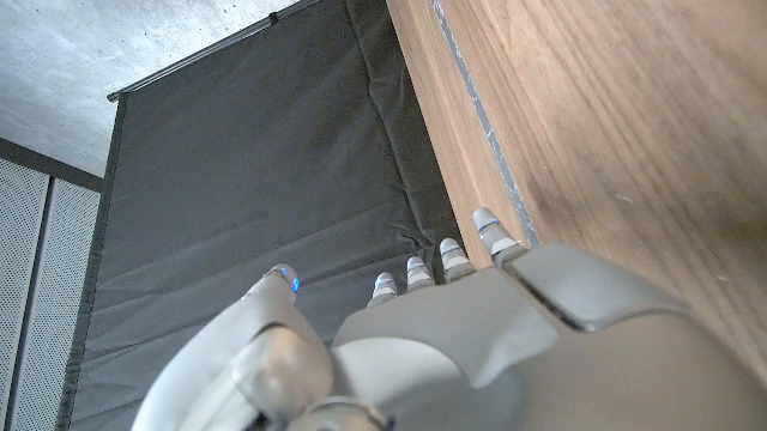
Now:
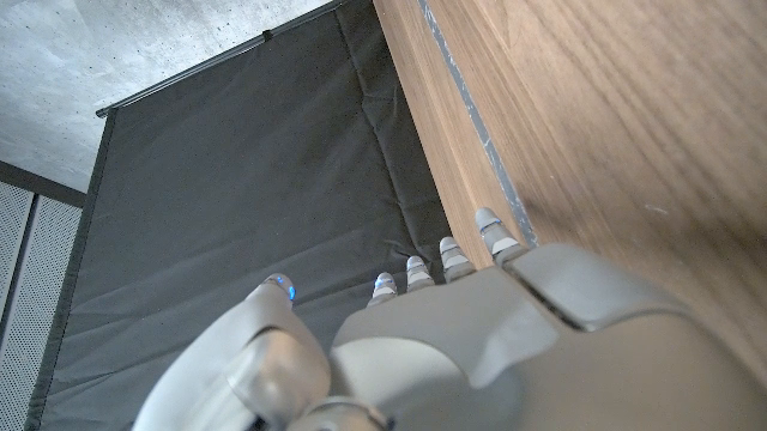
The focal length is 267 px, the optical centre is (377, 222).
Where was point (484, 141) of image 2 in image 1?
[487, 132]
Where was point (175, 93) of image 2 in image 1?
[184, 78]
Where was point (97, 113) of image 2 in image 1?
[108, 97]
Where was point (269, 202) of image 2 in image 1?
[279, 187]
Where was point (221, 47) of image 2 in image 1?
[227, 30]
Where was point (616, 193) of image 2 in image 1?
[595, 184]
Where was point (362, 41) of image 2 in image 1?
[369, 24]
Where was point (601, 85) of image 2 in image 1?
[585, 91]
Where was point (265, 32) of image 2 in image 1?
[271, 15]
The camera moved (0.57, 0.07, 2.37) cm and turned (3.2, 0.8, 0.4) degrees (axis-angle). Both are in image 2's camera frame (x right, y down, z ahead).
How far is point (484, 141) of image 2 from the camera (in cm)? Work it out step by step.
Match in image 1: (487, 132)
Lens distortion: small
Corrected for the turn = (487, 132) rotated by (-3.2, -0.8, -0.4) degrees = (480, 148)
Shift in y = 148 - 141 = 7 px, too small to triangulate
Estimated depth ≈ 24.6 cm
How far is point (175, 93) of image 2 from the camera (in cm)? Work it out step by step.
Match in image 1: (184, 78)
Lens distortion: small, but non-square pixels can throw off triangulation
Estimated depth ≈ 82.3 cm
